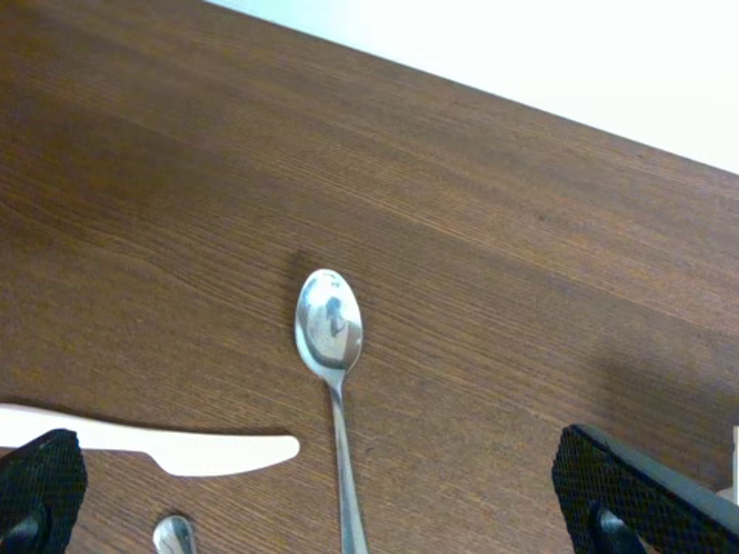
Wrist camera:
Please say if the white knife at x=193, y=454 is on the left or right of the tool. Tell me briefly.
Left!

I want to know the distance between the gripper fingertips and the spoon at x=327, y=316. (in cm) Tell me briefly.
20.1 centimetres in a straight line.

If we only count the gripper's forward direction, how far is the white knife from the fingertips (cm)? Tell me briefly.
Approx. 13.4 centimetres.

